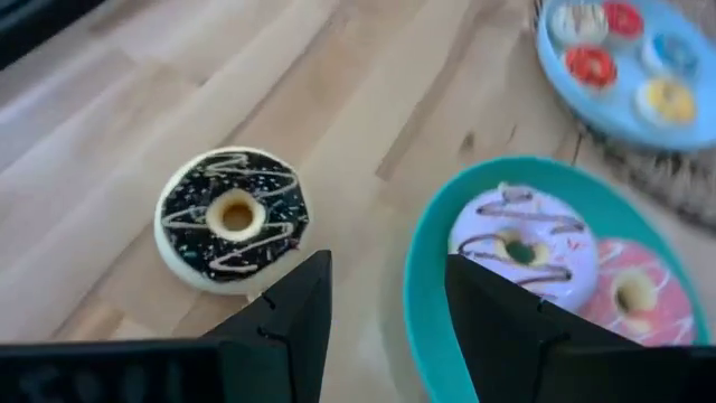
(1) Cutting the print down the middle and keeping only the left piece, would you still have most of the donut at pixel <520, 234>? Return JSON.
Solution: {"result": "no"}
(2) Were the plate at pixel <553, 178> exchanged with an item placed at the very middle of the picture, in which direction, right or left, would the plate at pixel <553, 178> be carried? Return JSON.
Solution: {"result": "left"}
